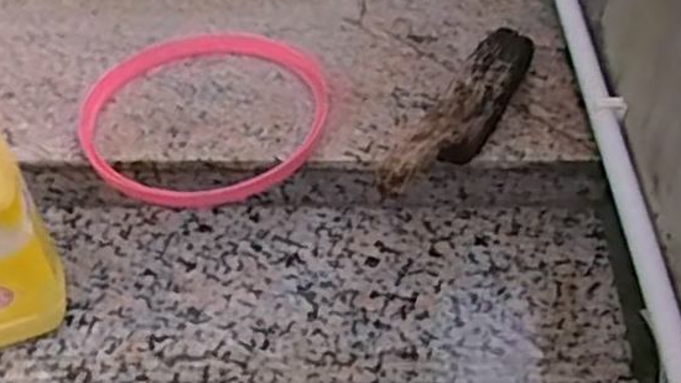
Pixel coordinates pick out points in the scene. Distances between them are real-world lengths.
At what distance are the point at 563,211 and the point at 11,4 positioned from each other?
0.701 m

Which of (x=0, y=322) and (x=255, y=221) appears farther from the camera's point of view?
(x=255, y=221)

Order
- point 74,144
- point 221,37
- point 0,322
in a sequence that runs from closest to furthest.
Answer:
point 0,322, point 74,144, point 221,37

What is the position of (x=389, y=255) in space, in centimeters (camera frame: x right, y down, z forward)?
(4.9, 6.4, 83.6)

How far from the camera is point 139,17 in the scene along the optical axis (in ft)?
3.327

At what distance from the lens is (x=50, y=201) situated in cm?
89.8

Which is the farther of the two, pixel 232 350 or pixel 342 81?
pixel 342 81

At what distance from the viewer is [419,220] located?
2.822 feet

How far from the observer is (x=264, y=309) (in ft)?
2.647

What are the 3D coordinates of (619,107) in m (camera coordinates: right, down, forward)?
(0.269, -0.081, 0.801)

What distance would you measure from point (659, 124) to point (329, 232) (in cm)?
33.6

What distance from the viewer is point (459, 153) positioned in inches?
31.06

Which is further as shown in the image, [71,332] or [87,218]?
[87,218]

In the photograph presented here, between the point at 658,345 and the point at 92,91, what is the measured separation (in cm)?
62.1

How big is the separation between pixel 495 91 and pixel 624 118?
12.5cm

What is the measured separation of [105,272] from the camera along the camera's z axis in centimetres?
84.8

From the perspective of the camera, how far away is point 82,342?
0.794 meters

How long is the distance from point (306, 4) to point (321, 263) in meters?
0.336

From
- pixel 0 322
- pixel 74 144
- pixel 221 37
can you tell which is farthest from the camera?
pixel 221 37

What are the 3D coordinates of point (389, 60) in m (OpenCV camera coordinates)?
(0.054, -0.144, 0.921)

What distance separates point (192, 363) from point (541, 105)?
0.430 meters

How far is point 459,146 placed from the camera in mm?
774

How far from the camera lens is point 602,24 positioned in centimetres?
83.6
